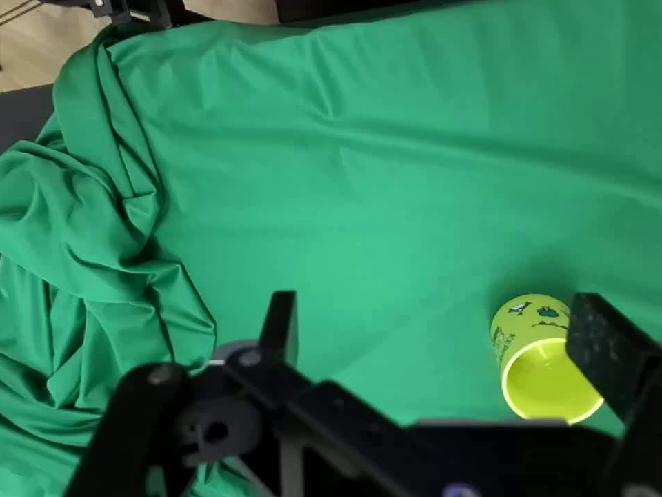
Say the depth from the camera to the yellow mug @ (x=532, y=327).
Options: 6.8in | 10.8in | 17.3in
17.3in
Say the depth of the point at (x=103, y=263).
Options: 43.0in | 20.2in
20.2in
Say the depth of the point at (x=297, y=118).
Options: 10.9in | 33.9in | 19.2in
19.2in
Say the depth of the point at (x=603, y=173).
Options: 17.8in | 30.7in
17.8in
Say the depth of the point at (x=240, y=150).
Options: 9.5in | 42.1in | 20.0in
20.0in
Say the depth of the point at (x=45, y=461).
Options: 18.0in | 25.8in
25.8in
